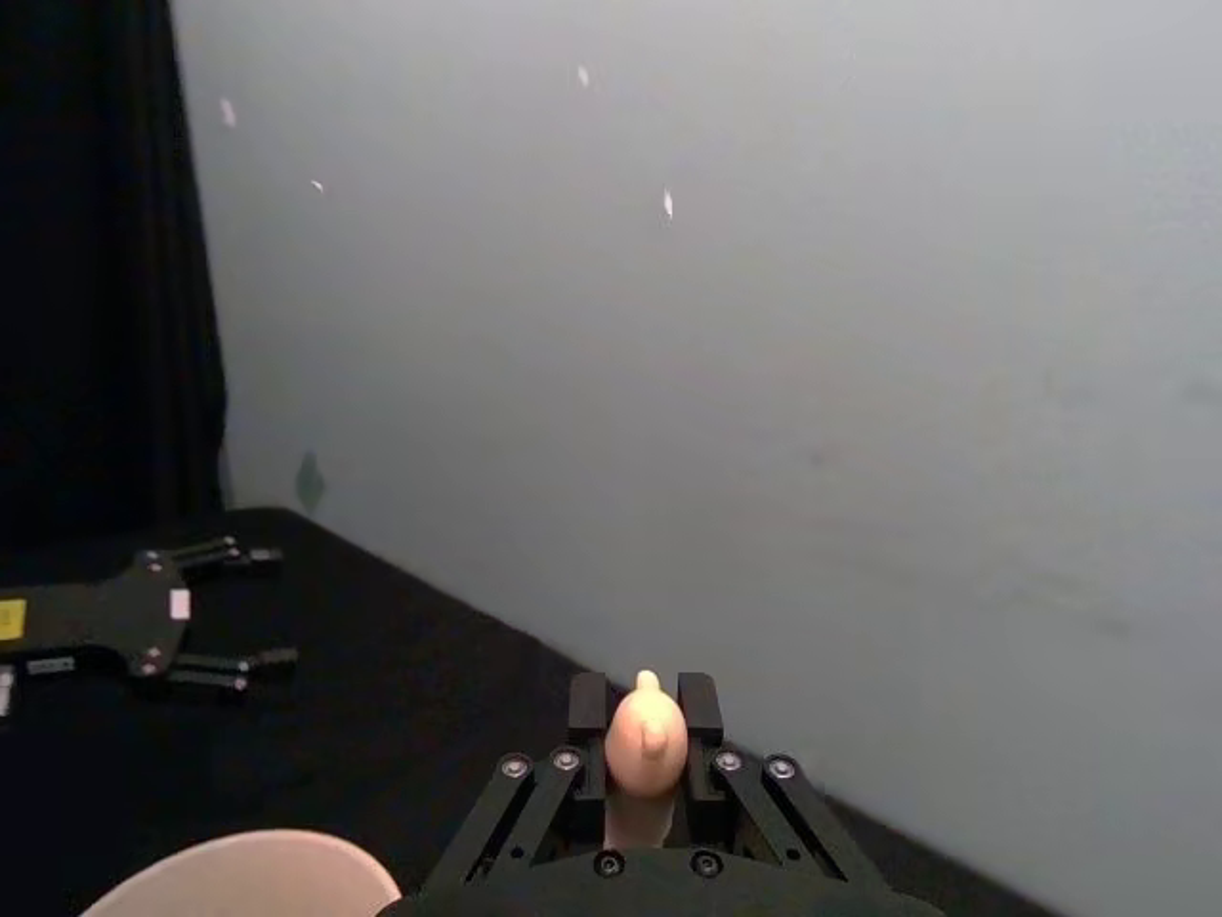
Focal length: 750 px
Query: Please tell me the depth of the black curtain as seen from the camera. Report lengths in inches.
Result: 36 inches
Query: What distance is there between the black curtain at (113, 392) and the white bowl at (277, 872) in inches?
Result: 31 inches
